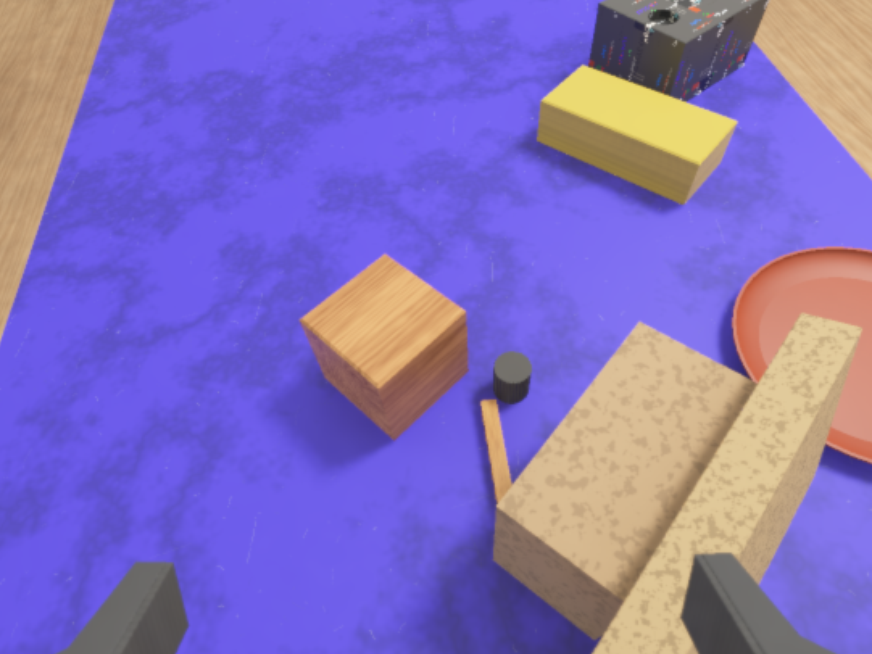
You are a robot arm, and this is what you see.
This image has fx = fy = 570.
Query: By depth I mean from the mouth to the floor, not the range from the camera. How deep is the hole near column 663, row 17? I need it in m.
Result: 0.007 metres
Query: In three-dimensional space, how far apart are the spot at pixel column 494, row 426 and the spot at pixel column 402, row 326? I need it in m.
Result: 0.073 metres
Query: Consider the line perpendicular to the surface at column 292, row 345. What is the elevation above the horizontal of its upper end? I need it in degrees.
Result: 90 degrees
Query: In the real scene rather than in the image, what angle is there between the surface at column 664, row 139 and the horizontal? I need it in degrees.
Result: 1 degree
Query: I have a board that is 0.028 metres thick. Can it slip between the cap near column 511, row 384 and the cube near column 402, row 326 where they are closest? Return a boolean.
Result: False
